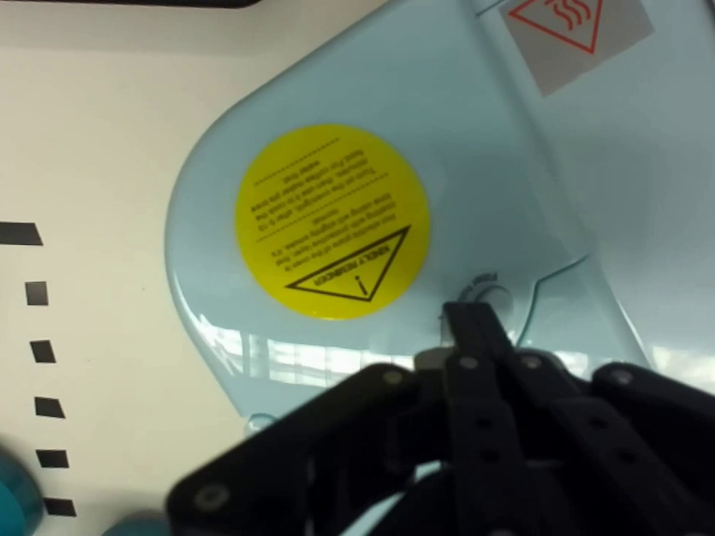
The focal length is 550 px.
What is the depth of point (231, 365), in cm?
20.4
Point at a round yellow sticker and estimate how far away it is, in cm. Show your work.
Pixel: (333, 218)
Endpoints: (235, 221), (429, 221)
Size in the image = 429 - 235 = 194 px
Real size: about 6.6 cm
Depth = focal length * real size / size in the image = 550 * 6.6 / 194 = 18.7 cm
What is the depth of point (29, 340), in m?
0.440
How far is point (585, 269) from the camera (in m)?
0.178
